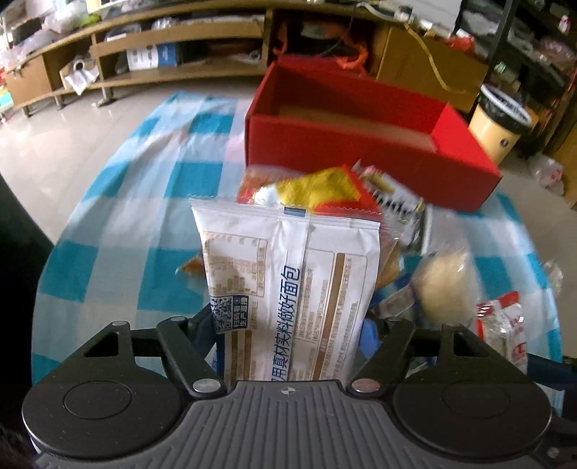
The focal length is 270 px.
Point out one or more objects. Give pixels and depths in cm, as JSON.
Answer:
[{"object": "open red box", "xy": [361, 144], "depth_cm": 23.1}, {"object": "white bread packet", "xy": [288, 274], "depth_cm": 11.8}]

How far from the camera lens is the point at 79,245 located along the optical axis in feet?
0.67

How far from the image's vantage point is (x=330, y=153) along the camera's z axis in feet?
0.80

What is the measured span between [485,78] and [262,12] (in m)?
0.85

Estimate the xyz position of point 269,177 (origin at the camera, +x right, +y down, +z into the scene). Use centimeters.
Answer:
(-1.6, -6.1, 24.2)

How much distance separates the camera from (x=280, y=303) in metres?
0.12

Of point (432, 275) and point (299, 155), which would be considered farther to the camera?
point (299, 155)

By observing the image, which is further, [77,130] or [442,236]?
[77,130]

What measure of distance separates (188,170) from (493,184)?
0.35 m

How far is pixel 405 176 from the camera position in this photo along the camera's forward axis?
25.5cm

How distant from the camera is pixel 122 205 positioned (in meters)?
0.23

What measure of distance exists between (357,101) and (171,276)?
352 millimetres

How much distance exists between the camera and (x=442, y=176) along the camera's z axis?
246 millimetres

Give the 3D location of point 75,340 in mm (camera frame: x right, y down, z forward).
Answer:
(-178, 80, 163)

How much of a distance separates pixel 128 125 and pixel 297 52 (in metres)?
0.66

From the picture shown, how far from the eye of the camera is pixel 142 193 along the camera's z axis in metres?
0.25

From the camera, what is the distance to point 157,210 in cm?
23.9

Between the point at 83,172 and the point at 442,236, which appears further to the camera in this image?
the point at 83,172
